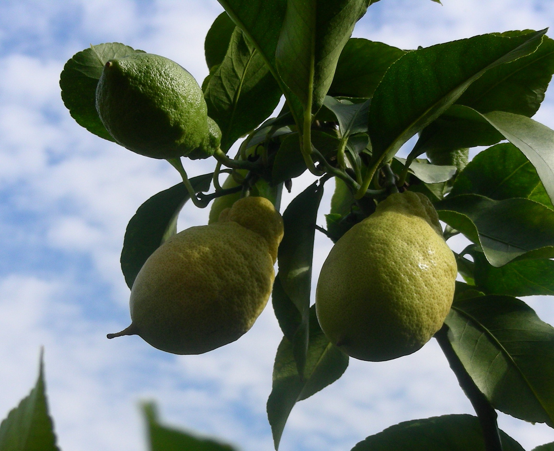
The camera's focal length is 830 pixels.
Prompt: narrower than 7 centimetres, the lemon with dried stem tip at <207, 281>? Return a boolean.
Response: true

